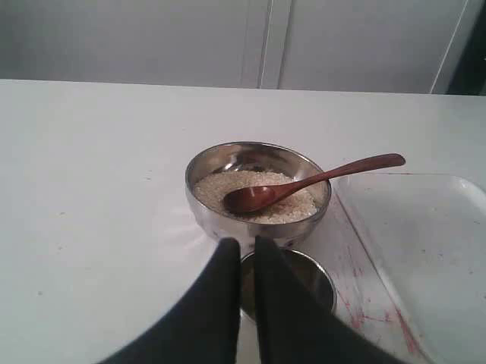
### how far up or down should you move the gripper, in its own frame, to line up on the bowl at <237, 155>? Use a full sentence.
The up/down offset of the bowl at <237, 155> from the tool axis, in the tool frame, is 8.1 centimeters down.

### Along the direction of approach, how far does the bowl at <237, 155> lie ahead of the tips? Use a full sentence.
The remaining forward travel before the fingers are even with the bowl at <237, 155> is 34.2 centimeters.

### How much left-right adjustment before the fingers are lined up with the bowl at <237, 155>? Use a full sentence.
Seen from the wrist camera, the bowl at <237, 155> is offset from the fingertips by 0.7 centimeters to the left.

